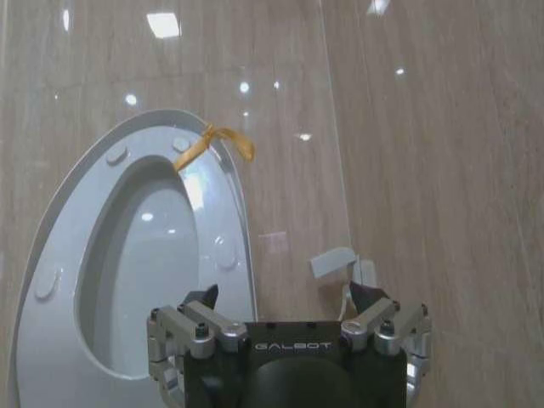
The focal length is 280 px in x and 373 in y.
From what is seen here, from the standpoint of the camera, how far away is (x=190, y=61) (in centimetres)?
89.8

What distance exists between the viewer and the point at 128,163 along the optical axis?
0.546 meters

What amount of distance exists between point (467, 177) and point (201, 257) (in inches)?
15.17

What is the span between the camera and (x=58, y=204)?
1.716ft

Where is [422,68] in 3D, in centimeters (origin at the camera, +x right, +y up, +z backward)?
(21.8, 15.3, -40.3)

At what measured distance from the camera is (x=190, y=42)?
908mm

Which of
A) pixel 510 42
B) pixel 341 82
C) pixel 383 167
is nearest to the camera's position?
pixel 510 42

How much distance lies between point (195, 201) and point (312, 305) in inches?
16.24

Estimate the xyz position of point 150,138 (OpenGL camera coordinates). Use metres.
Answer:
(-0.256, 0.108, -0.571)

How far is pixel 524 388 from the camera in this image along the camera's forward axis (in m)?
0.282

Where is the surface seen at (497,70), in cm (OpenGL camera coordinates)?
(23.2, 10.6, -28.3)

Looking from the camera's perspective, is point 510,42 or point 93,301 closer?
point 510,42

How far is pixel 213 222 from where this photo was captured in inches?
18.80

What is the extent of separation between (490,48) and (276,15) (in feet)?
2.516

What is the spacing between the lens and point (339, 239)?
777 mm

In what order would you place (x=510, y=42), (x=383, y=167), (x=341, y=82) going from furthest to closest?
(x=341, y=82)
(x=383, y=167)
(x=510, y=42)

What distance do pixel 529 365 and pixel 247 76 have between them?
830mm

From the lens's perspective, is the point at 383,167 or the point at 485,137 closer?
the point at 485,137

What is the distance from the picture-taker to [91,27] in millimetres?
899

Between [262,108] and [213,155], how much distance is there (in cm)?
36.7

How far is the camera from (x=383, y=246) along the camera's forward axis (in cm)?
56.7

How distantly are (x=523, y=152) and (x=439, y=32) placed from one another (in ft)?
0.539

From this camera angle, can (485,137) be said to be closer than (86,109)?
Yes
